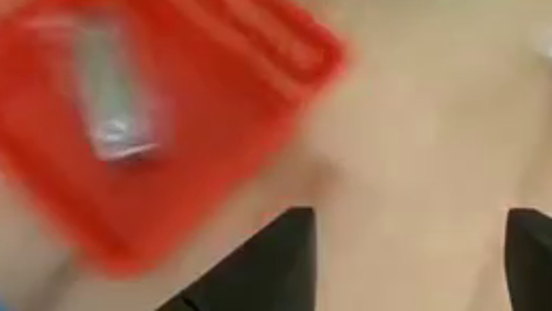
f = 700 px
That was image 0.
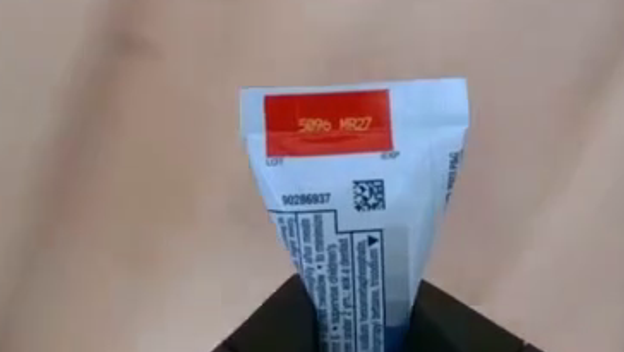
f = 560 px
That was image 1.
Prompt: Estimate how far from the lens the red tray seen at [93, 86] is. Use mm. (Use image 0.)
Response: I'd say 293 millimeters.

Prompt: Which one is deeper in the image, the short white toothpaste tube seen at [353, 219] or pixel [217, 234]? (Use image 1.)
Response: Pixel [217, 234], I'd say.

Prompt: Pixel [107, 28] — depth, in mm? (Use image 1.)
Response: Around 161 millimeters.

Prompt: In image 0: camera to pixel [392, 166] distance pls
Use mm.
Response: Roughly 292 millimeters.

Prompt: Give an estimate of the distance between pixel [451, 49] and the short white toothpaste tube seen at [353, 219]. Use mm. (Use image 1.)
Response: Close to 96 millimeters.

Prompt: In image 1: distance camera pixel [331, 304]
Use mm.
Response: Pixel [331, 304] sits about 87 millimeters away.

